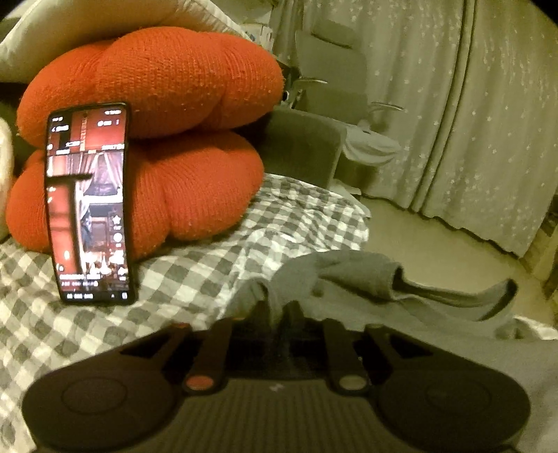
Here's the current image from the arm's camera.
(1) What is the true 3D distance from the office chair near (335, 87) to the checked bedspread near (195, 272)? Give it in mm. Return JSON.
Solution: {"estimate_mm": 1340}
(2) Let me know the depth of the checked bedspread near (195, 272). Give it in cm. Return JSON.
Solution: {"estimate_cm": 23.4}
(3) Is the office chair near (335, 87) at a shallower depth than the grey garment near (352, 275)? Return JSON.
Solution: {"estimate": false}
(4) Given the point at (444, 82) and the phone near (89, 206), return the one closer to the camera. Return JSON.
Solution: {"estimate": "phone near (89, 206)"}
